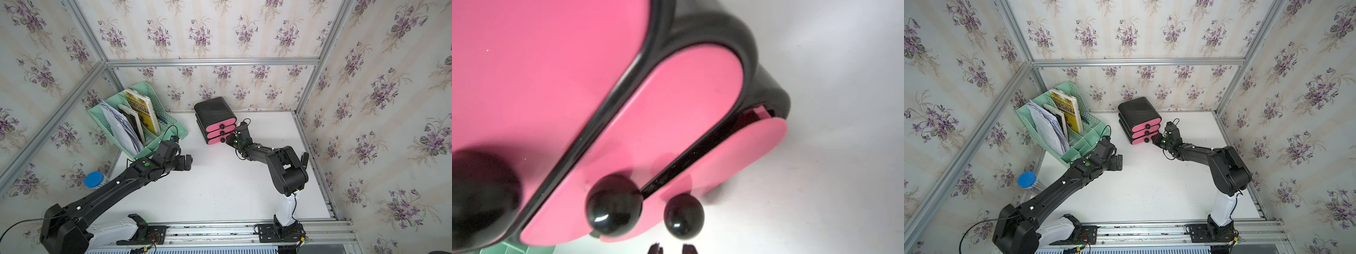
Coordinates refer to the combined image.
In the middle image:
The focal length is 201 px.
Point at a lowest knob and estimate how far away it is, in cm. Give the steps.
Position in the image: (684, 220)
Endpoints: (665, 224), (703, 209)
Size in the image = √((703 − 665)² + (224 − 209)²) = 41 px
True size ≈ 2.6 cm
Distance from the camera = focal length × true size / size in the image = 201 × 2.6 / 41 = 12.7 cm
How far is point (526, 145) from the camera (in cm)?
6.4
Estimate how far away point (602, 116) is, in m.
0.065
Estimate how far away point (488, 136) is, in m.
0.057
